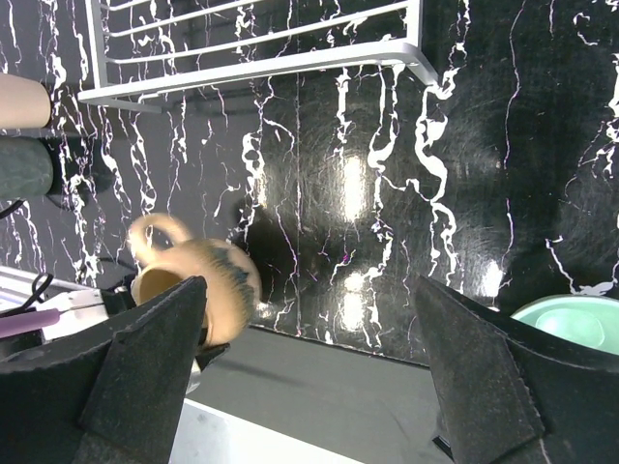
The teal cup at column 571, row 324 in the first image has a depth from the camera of 10.5 inches.
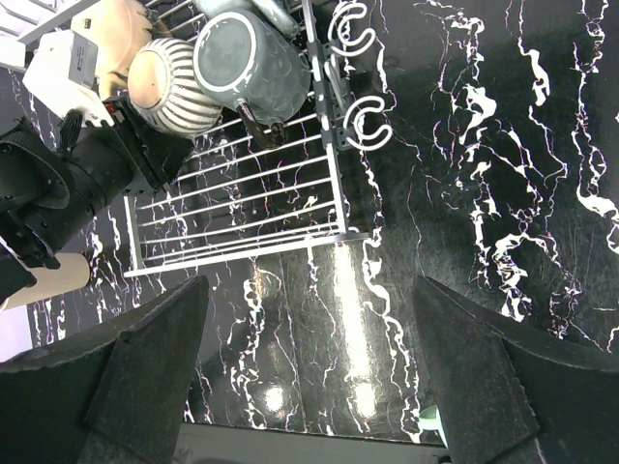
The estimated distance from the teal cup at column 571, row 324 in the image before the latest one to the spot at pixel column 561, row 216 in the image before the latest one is 3.1 inches.
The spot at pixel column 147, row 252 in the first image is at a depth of 13.1 inches.
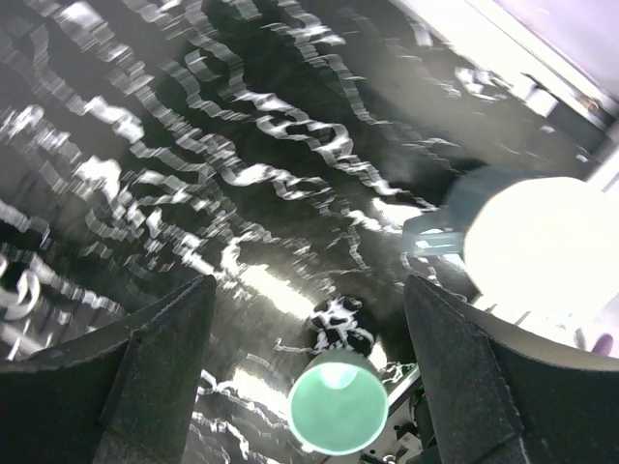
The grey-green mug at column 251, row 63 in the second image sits 13.0 inches from the camera.
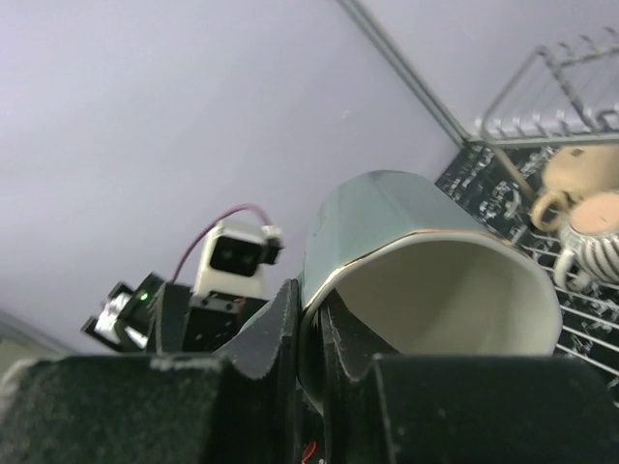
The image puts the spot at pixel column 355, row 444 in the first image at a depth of 14.8 inches.
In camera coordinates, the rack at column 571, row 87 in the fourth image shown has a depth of 22.2 inches.
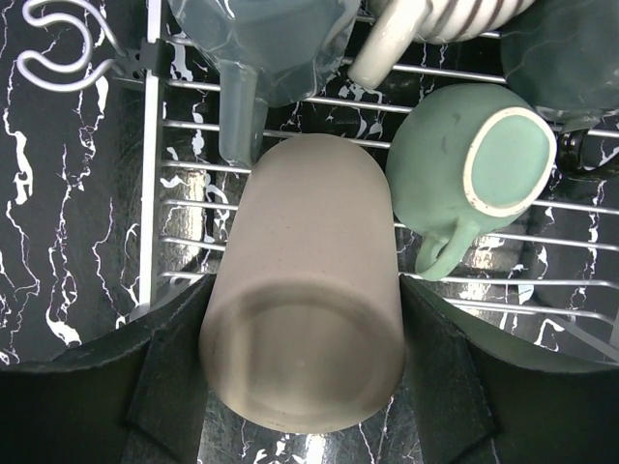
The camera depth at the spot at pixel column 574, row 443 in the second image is 2.4 inches.
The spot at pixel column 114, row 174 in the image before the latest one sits 31.4 inches from the camera.
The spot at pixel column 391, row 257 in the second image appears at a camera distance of 16.5 inches.
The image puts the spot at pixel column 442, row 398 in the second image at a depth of 4.5 inches.
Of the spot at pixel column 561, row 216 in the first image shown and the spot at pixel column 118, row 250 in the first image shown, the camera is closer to the spot at pixel column 561, row 216 in the first image shown.
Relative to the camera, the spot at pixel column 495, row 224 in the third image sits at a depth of 8.5 inches.
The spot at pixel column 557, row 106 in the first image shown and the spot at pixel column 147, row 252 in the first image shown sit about 13.3 inches from each other.
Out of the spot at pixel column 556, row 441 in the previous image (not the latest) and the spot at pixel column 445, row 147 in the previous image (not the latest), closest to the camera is the spot at pixel column 556, row 441 in the previous image (not the latest).
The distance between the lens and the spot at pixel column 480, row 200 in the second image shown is 14.8 inches.
